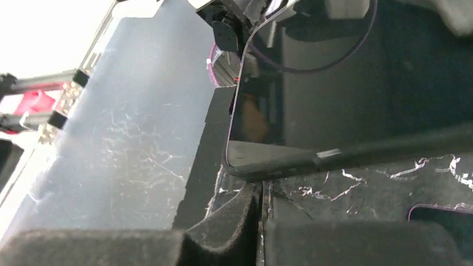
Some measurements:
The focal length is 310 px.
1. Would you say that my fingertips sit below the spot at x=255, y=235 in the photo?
No.
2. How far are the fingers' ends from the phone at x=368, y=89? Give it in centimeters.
8.0 cm.
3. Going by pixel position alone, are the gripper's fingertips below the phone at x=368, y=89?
Yes.
